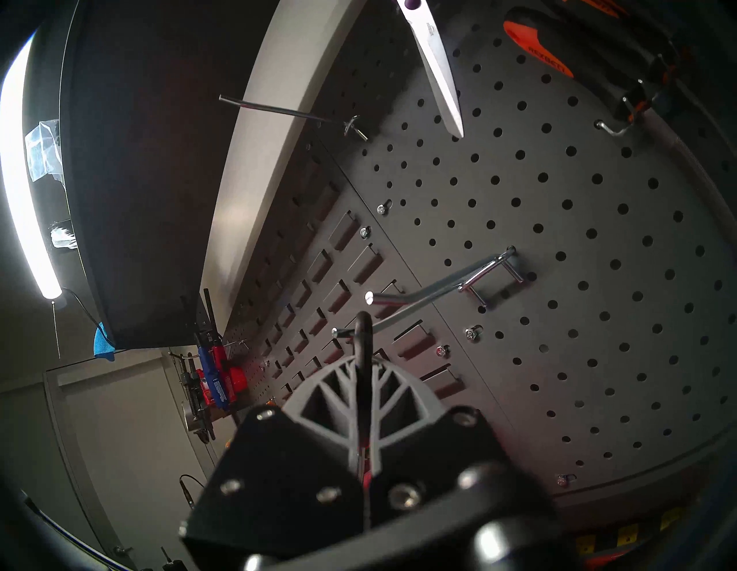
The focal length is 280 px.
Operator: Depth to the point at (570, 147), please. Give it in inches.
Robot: About 6.5 in
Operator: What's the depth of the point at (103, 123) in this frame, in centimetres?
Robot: About 33.4 cm
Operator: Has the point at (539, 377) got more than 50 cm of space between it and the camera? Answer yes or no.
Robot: No
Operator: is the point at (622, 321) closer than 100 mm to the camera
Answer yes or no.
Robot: No
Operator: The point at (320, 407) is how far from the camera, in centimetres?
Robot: About 8.8 cm
